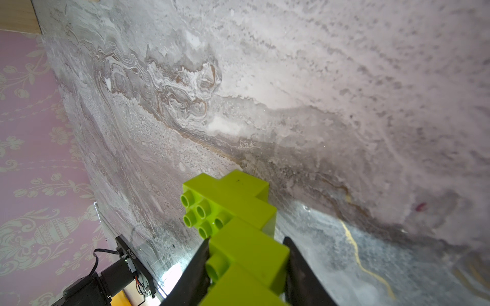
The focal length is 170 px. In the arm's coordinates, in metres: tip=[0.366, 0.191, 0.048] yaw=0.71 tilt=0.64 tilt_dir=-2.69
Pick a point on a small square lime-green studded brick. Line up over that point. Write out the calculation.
Small square lime-green studded brick: at (240, 244)
Where the gripper would land: (277, 210)
Error right in the image: about 0.006 m (measured parallel to the ground, though from here the point appears left of the landing spot)
Error up in the image: about 0.016 m (measured parallel to the ground, though from here the point appears below the landing spot)
Image right, in the arm's axes = (cos(yaw), sin(yaw)) = (cos(0.71), sin(0.71)) = (0.758, 0.652)
Image up, in the arm's axes = (-sin(yaw), cos(yaw)) = (-0.652, 0.758)
Move = error right * image right + error up * image up = 0.006 * (0.758, 0.652) + 0.016 * (-0.652, 0.758) = (-0.006, 0.016) m
New position = tip + move = (0.366, 0.191) + (-0.006, 0.016) = (0.360, 0.207) m
Length of the move = sqrt((-0.006)^2 + 0.016^2) = 0.017 m
Already lined up (within 0.02 m)? 0.017 < 0.02, so yes
